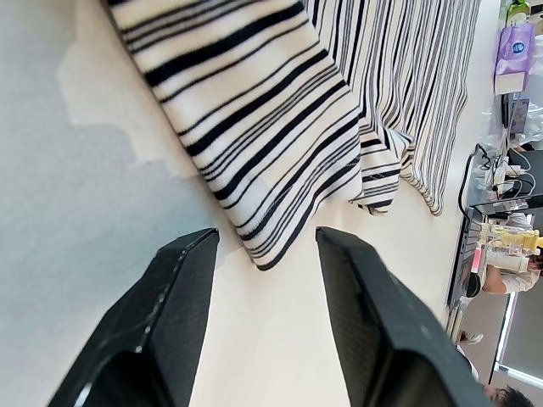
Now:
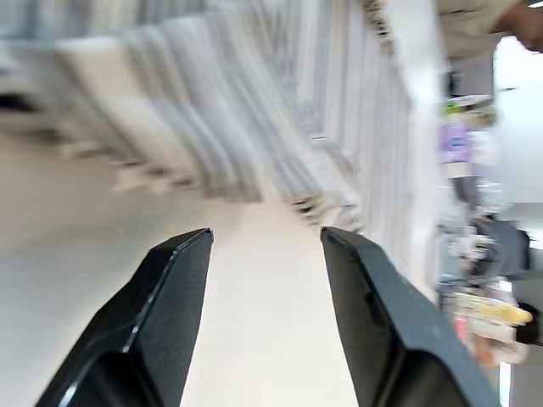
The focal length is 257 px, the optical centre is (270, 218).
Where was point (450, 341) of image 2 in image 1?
on the gripper
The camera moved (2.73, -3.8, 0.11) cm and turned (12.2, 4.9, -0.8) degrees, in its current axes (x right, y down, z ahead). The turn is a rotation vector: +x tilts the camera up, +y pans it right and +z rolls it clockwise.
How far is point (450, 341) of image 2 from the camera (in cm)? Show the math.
Match in image 1: it moves with the camera, so can't triangulate
Depth ≈ 5.1 cm
